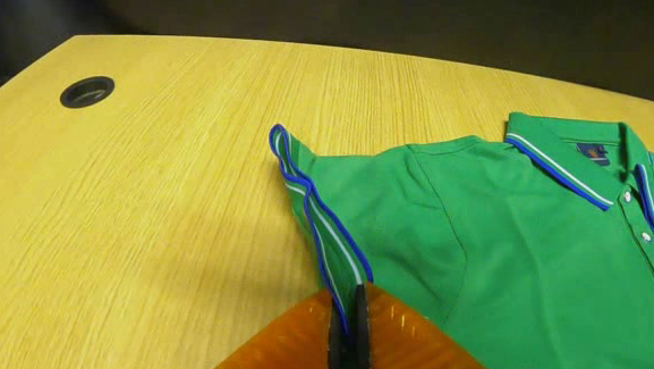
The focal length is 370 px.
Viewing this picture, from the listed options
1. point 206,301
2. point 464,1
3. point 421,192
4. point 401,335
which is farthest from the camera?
point 464,1

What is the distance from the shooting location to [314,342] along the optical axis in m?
0.107

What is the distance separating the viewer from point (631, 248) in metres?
0.173

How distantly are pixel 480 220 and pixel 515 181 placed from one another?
5.2 cm

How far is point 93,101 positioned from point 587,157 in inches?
16.10

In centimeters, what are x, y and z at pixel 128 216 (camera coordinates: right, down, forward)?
(-11.0, 2.3, 17.9)

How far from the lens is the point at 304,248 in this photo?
0.592ft

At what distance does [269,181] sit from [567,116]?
29.1 centimetres

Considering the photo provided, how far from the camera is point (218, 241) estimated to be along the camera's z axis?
0.177 m

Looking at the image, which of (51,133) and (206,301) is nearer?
(206,301)

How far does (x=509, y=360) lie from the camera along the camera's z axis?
0.133m

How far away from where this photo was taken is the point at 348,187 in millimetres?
210

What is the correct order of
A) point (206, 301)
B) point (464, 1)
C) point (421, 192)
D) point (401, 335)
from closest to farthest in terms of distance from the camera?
point (401, 335) < point (206, 301) < point (421, 192) < point (464, 1)

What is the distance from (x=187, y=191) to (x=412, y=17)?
0.887ft

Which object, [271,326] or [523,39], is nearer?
[271,326]

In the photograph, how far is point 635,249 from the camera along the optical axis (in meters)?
0.172

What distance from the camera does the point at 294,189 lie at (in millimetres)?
192

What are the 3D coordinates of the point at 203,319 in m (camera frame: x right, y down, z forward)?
(-0.055, 0.069, 0.145)

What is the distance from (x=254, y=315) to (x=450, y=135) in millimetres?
196

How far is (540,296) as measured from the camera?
0.156 m

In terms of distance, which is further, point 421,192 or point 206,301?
point 421,192

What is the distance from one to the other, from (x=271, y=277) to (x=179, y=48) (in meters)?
0.276

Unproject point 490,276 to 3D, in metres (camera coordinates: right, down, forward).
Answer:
(0.082, 0.056, 0.168)
